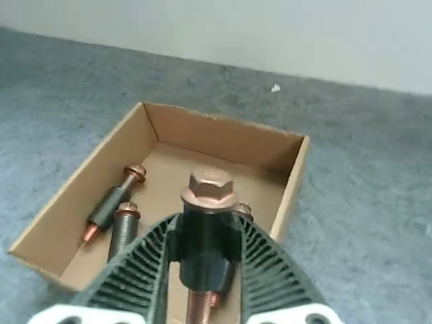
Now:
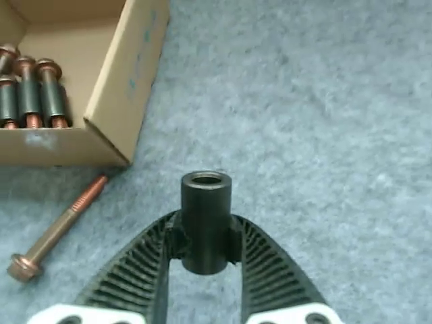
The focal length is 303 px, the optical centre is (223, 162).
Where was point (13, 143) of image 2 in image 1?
hidden
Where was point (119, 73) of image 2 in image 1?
hidden
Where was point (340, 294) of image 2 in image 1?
out of view
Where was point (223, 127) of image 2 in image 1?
out of view
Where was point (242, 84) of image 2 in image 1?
[379, 309]
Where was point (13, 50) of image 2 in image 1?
[142, 172]
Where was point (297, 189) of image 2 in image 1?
out of view
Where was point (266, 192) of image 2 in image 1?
out of view
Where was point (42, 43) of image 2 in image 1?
[168, 166]
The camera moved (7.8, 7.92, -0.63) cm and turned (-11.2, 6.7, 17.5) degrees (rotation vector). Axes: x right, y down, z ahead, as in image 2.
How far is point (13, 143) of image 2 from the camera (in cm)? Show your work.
In image 1: hidden, so can't triangulate
Estimated depth ≈ 19.0 cm
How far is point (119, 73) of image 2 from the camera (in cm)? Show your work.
In image 1: hidden, so can't triangulate
Estimated depth ≈ 18.5 cm
